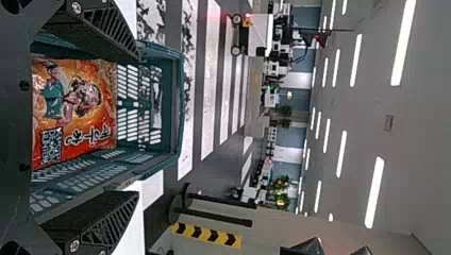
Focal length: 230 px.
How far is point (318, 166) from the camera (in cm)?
883.4
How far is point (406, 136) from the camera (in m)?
3.017
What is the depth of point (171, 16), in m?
2.116
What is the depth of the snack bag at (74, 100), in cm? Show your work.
Physical size ~ 15.2 cm
Endpoints: (74, 60), (74, 157)
Size in pixels = 157 - 60 = 97 px
Distance from the camera = focal length * physical size / size in pixels = 230 * 15.2 / 97 = 36.0 cm
